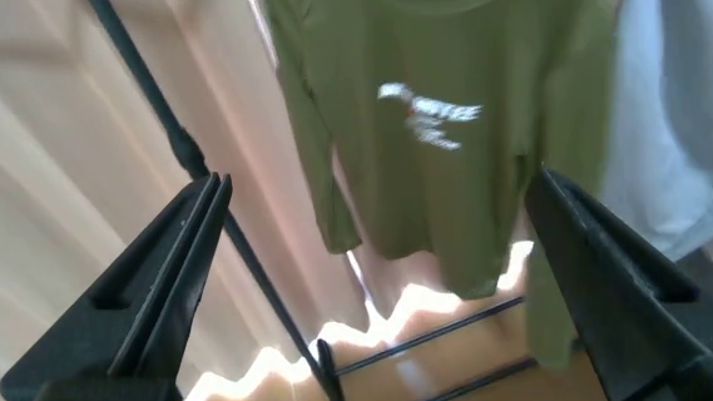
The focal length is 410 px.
The distance from the camera to the spot at (212, 191) is 13.0 centimetres.
The distance from the camera to the spot at (607, 347) is 11.0 centimetres.
The distance from the camera to the spot at (499, 248) is 67.2 centimetres.
The distance from the camera to the spot at (479, 202) is 60.0 centimetres.
The distance from the camera to the spot at (248, 152) is 79.4 centimetres.
The distance from the camera to the spot at (351, 135) is 64.8 centimetres.
